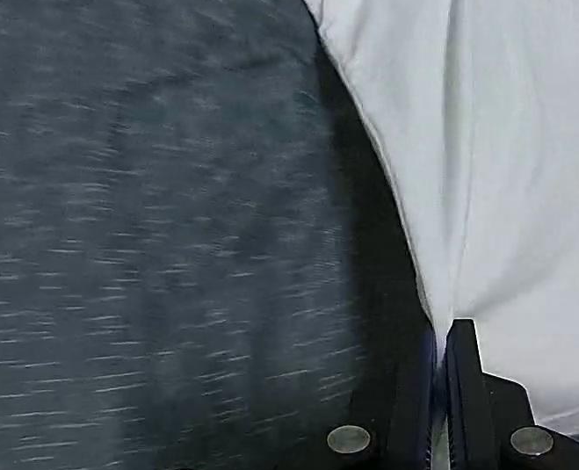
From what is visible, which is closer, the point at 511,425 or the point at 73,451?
the point at 511,425

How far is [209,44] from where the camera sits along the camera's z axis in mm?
290

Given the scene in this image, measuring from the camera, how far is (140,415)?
0.21 meters

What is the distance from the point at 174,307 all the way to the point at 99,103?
4.39 inches

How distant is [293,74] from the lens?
29.5cm

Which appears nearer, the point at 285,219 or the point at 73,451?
the point at 73,451

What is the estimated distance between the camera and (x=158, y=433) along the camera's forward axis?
0.21 meters

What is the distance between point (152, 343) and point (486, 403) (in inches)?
6.42

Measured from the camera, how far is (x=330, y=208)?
26.6cm

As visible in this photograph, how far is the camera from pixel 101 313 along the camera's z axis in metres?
0.22

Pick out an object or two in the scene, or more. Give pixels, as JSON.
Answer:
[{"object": "polo shirt", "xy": [504, 47]}]

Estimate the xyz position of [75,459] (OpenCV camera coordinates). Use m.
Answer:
(-0.092, 0.090, 0.197)

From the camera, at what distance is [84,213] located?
0.24 m

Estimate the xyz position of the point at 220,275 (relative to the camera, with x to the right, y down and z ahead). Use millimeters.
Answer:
(-31, 18, 240)

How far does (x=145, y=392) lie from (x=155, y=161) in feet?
0.35

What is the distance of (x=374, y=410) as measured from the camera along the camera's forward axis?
0.300 feet

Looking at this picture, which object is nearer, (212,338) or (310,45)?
(212,338)

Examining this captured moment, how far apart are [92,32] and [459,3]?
0.21 meters
